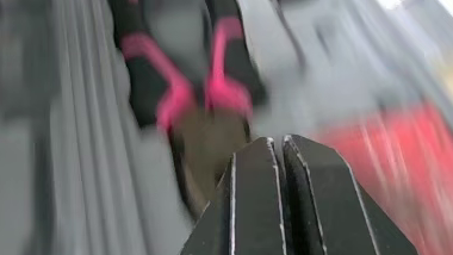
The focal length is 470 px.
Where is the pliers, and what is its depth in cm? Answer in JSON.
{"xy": [205, 132], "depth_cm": 16.2}
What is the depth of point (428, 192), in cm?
14.3
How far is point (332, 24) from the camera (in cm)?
20.3
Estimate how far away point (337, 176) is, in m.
0.07
